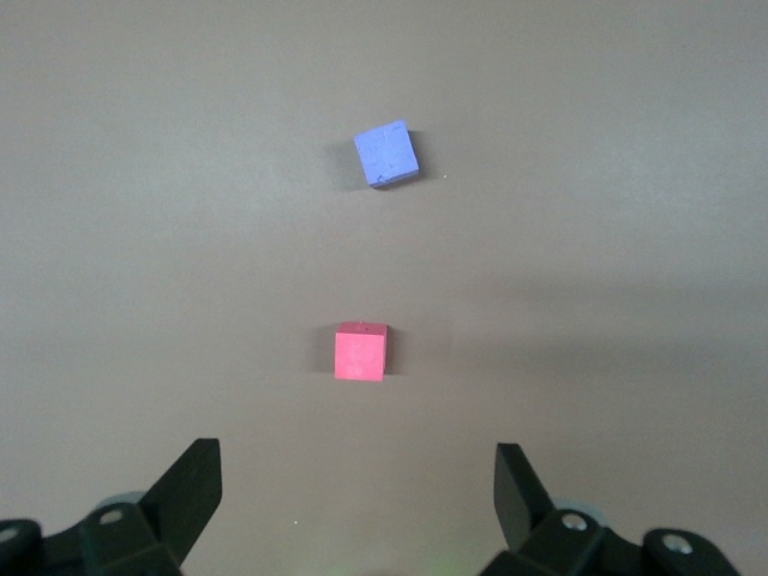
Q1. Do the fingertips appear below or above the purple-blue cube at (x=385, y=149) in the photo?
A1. In the photo, the fingertips are below the purple-blue cube at (x=385, y=149).

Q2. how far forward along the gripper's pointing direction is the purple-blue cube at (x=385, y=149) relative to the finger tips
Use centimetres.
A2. Approximately 38.4 centimetres.

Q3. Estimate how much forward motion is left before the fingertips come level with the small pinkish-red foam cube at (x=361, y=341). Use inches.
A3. That'd be 15.8 inches.

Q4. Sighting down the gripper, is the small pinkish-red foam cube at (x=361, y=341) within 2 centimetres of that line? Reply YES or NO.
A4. NO

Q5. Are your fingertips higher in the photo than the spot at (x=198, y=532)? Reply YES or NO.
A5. YES.

